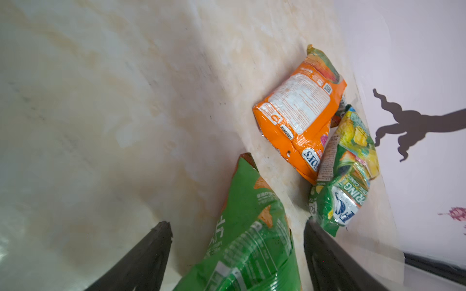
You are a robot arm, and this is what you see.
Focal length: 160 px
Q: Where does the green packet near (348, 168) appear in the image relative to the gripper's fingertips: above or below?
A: In the image, the green packet near (348, 168) is above the gripper's fingertips.
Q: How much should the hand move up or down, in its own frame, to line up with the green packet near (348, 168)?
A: Move 0.030 m down.
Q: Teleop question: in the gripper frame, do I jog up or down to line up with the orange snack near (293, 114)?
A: The gripper should go up.
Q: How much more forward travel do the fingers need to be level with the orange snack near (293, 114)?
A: About 0.123 m, forward only.
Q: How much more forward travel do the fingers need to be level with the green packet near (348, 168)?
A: About 0.097 m, forward only.
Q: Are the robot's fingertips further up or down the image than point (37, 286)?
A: In the image, the robot's fingertips appear further up.
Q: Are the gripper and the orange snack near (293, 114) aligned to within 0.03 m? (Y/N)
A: N
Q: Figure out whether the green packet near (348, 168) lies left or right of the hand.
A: From what I can see, right.
